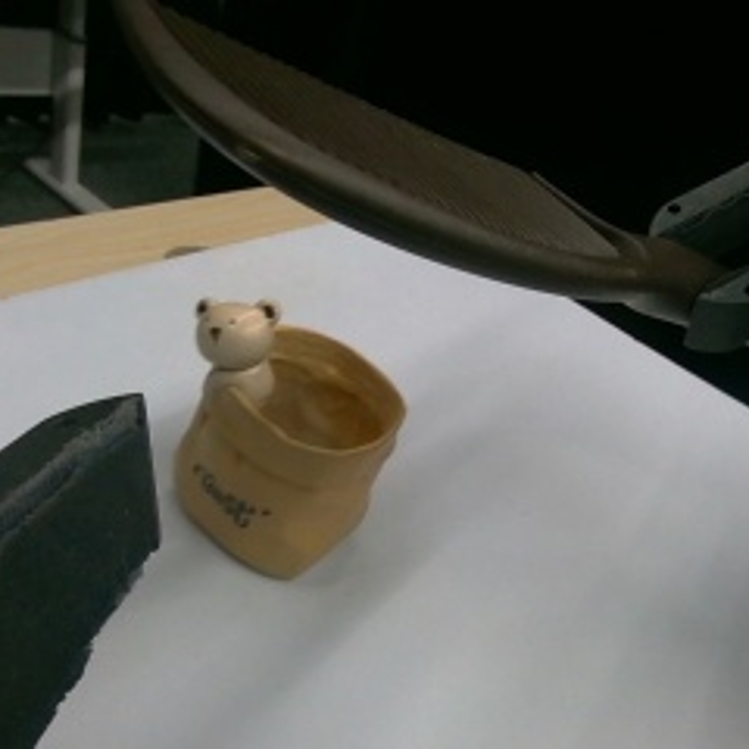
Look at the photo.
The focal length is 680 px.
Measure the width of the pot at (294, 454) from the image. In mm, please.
roughly 73 mm
